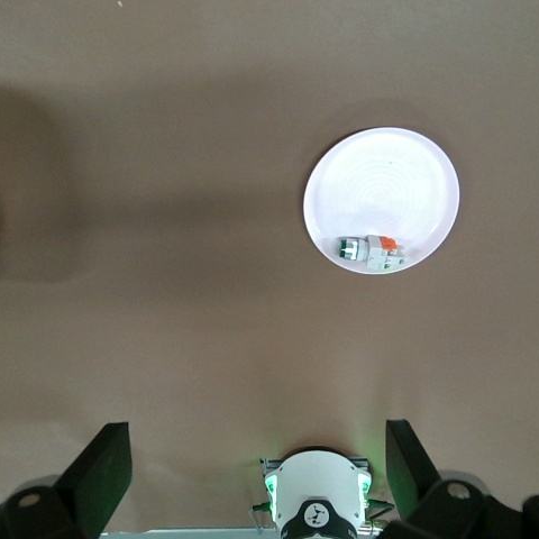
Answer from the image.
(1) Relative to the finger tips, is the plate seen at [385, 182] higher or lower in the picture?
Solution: higher
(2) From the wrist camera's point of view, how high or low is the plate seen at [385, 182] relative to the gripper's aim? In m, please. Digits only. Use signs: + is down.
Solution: -0.124
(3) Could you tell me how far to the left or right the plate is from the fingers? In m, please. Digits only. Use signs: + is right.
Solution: +0.134
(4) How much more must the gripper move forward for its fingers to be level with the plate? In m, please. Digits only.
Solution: 0.374
